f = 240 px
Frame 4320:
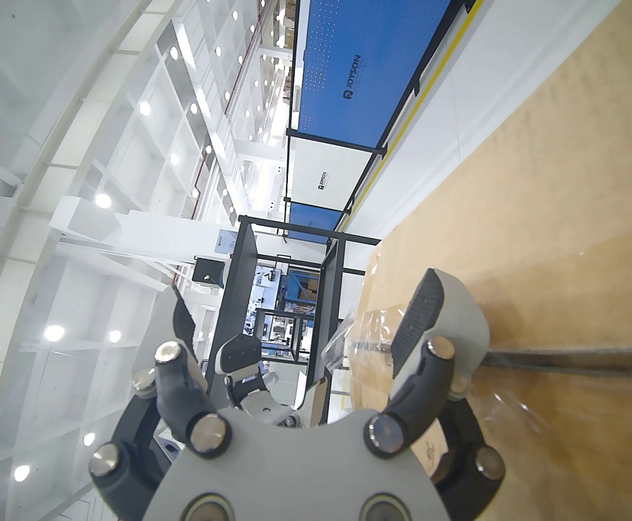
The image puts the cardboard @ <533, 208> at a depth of 10 centimeters.
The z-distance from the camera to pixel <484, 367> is 10 centimeters.
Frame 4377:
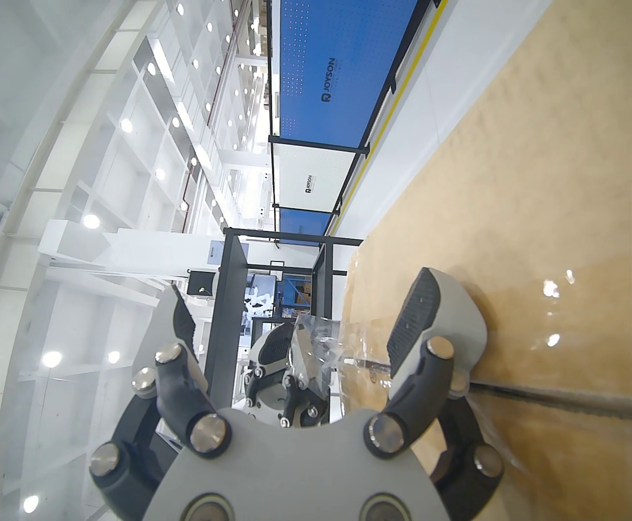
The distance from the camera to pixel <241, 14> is 564 centimeters.
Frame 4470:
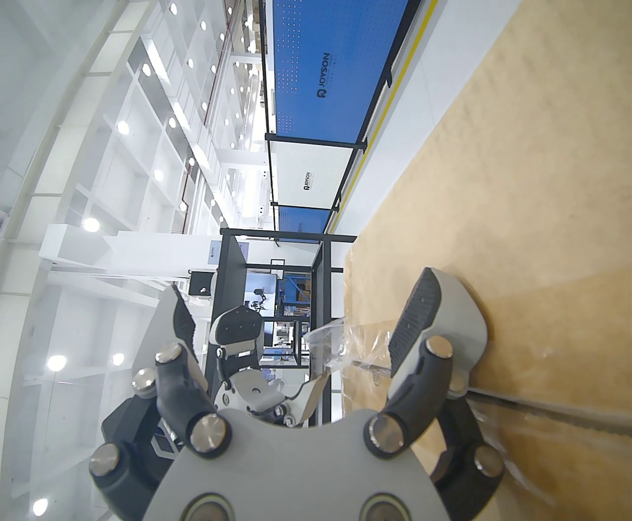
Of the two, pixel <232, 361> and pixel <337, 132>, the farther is pixel <337, 132>.
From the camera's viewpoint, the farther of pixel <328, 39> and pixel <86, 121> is pixel <86, 121>.
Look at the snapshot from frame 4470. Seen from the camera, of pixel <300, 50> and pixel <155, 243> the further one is pixel <155, 243>.
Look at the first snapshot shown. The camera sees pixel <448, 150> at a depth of 151 centimeters.
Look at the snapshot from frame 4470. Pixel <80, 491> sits 325 centimeters from the camera.
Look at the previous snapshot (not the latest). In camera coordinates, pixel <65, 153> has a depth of 319 centimeters.
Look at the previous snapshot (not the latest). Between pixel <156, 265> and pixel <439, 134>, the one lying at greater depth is pixel <156, 265>.
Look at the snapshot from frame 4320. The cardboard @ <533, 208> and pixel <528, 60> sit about 152 centimeters from each other.
